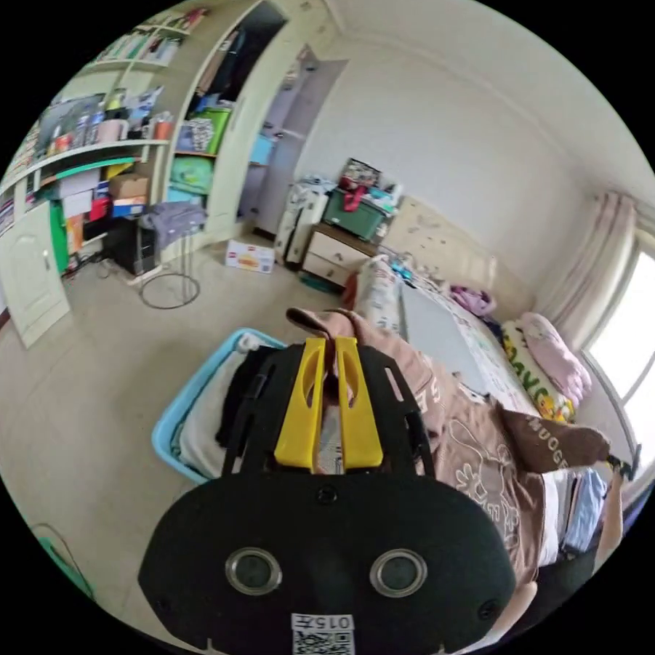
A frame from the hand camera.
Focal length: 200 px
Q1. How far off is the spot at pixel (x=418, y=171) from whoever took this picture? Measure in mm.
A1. 2040

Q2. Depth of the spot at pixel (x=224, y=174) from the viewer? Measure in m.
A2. 1.729

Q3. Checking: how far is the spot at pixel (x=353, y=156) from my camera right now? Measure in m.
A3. 2.135

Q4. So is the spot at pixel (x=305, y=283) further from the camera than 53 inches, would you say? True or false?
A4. True.

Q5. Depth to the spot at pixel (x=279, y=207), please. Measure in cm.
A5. 266.4

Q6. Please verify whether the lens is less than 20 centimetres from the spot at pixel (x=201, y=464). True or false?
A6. False.

